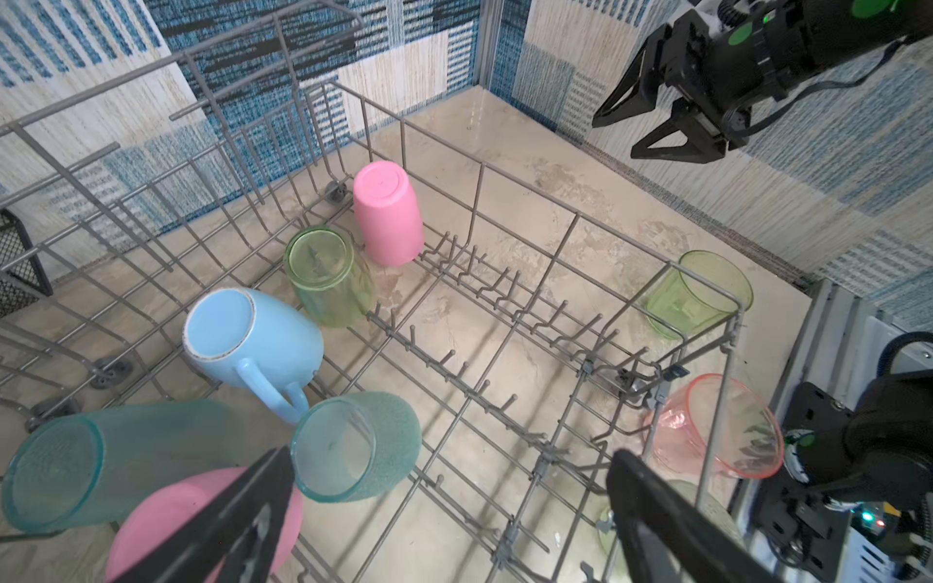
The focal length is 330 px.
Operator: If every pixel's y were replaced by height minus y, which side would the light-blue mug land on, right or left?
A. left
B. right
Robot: A
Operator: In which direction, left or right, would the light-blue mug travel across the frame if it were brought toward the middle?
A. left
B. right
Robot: B
